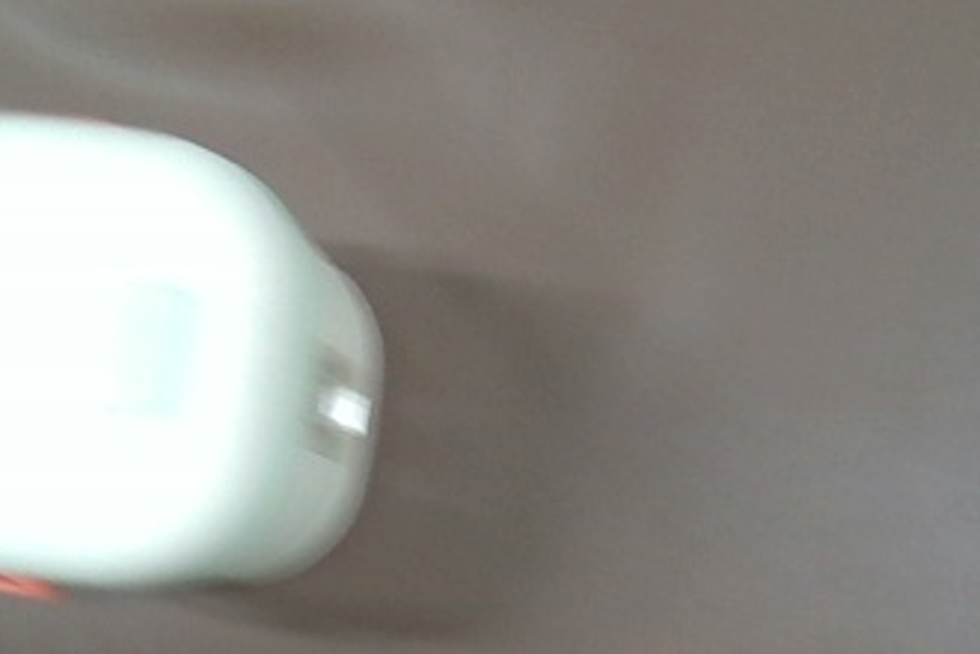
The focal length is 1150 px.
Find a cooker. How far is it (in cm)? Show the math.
Pixel: (54, 358)
Endpoints: (45, 582), (96, 124)
Apparent size = sqrt((96 - 45)**2 + (582 - 124)**2) = 461 px
True size ~ 16.2 cm
Depth = focal length * true size / apparent size = 1150 * 16.2 / 461 = 40.4 cm
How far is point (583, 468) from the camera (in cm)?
55.0
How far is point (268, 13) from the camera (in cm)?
57.9
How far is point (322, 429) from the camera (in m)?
0.458
